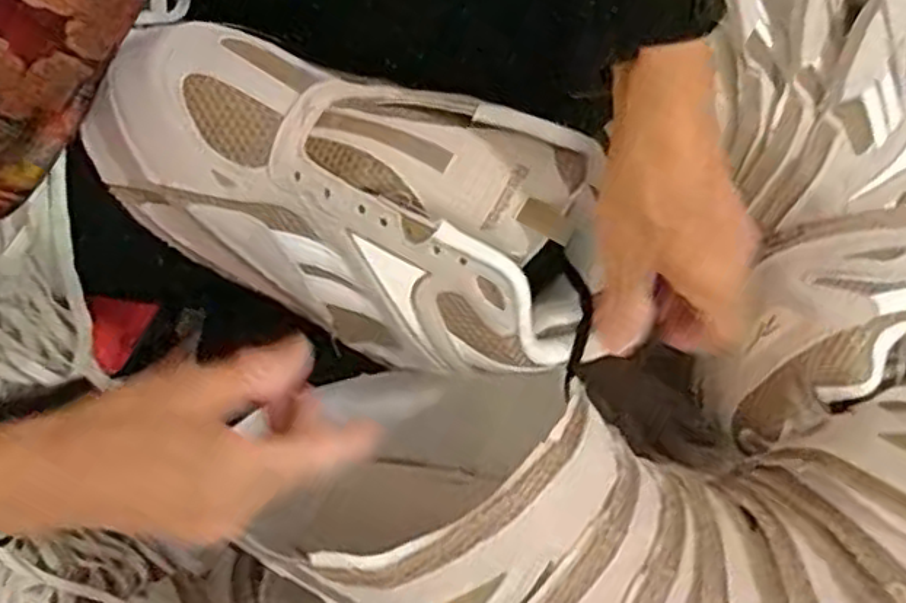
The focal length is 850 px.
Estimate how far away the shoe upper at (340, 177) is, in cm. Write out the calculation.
Edge pixels: (82, 131), (592, 280)
Real span ≈ 24.5 cm
Span in pixels = √((592 − 82)² + (280 − 131)²) = 531 px
Distance from the camera = focal length × real span ÷ span in pixels = 850 × 24.5 ÷ 531 = 39.2 cm
